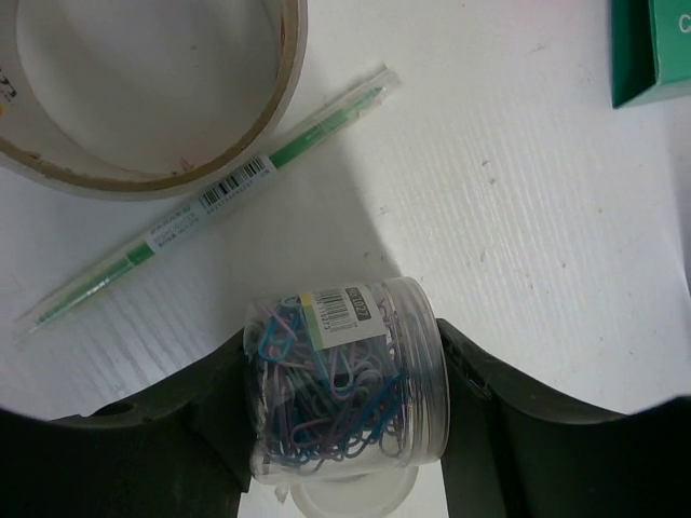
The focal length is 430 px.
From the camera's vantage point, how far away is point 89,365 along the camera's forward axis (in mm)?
146

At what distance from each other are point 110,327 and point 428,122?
0.13m

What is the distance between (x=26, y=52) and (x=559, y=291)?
0.690 feet

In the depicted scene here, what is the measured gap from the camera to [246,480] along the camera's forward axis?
0.11m

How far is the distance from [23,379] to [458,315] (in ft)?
0.53

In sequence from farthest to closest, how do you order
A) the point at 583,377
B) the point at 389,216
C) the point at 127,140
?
the point at 583,377 → the point at 389,216 → the point at 127,140

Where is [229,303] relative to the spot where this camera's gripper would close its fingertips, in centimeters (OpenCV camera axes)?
(-4.2, -0.8, 0.4)

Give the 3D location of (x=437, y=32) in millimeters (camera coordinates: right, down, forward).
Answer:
(31, -81, 149)

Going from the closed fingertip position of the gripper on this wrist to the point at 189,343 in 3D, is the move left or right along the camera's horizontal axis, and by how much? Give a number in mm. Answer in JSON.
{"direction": "left", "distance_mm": 56}

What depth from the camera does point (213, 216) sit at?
144 millimetres

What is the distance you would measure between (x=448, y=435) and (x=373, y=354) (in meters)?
0.03

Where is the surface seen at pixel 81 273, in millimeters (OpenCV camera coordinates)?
(-89, 4, 139)

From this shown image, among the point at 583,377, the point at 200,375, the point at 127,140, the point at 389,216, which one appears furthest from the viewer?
the point at 583,377

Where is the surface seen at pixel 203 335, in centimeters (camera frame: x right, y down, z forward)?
(-5.3, 2.6, 15.3)

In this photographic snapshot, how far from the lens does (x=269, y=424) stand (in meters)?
0.10

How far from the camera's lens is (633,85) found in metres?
0.17

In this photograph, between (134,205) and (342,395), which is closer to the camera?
(342,395)

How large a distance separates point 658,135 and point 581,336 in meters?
0.09

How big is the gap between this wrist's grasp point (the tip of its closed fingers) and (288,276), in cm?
2.8

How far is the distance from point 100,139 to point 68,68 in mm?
21

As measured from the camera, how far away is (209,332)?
154 mm

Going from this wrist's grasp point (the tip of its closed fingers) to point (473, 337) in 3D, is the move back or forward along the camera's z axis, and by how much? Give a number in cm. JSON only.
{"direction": "forward", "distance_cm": 3.2}

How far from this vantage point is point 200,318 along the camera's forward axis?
0.15 metres

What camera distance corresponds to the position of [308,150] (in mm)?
147

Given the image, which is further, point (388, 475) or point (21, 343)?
point (388, 475)

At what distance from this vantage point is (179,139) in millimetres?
137

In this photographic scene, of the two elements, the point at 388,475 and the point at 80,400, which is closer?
the point at 80,400
